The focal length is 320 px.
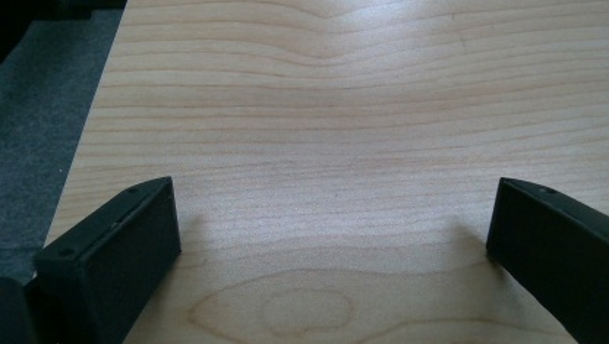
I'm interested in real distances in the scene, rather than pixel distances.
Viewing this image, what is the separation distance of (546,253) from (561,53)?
10.7 centimetres

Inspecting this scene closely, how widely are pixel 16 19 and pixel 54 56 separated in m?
0.14

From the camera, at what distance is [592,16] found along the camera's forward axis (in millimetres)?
141

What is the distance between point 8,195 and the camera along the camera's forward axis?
2.621 feet

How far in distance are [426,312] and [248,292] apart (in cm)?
5.0

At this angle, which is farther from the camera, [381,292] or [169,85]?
[169,85]

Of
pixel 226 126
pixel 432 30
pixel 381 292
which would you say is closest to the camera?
pixel 381 292

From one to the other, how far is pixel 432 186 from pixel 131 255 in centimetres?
8.9

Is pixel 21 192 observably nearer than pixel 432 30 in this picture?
No

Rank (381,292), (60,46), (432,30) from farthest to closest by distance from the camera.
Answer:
(60,46)
(432,30)
(381,292)

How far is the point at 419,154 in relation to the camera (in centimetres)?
11.0

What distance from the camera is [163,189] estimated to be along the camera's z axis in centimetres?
7.8

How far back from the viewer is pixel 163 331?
3.39 inches

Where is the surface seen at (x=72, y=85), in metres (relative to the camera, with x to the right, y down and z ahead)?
(-0.702, -0.261, 0.953)

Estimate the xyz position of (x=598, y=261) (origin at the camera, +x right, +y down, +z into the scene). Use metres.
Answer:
(0.054, 0.016, 0.058)

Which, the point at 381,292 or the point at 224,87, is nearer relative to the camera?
the point at 381,292

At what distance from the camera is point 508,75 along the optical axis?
0.13 meters

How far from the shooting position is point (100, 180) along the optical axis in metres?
0.11

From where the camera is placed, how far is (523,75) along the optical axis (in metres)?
0.13

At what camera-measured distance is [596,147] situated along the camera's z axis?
0.364 feet

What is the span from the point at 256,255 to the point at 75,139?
1.00m

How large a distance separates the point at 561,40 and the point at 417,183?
9.8 cm

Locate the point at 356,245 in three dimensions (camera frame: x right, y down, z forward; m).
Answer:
(0.016, 0.022, 0.096)
